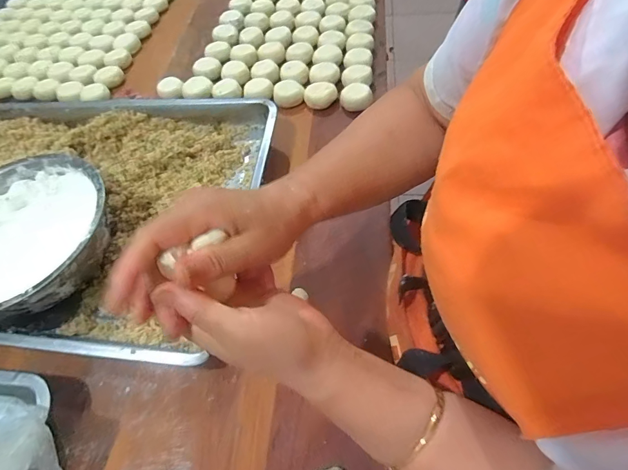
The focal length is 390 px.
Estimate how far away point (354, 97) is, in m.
0.616
